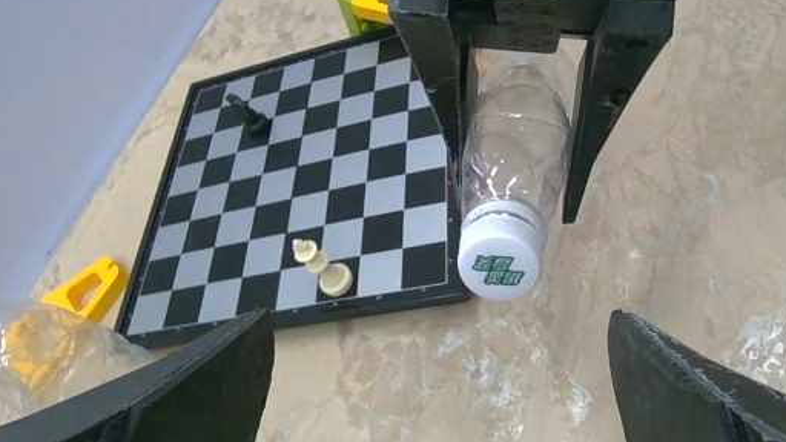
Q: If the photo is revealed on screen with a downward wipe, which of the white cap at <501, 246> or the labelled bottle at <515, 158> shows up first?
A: The labelled bottle
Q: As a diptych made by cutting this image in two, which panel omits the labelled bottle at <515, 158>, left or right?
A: Left
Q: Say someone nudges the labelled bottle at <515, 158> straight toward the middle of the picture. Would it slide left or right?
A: Left
